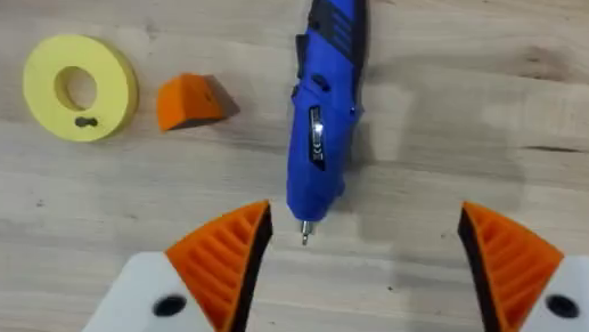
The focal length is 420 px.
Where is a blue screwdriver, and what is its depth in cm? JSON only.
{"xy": [333, 41], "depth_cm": 32.0}
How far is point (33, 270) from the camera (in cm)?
40.0
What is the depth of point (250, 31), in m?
0.354
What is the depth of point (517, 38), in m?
0.354
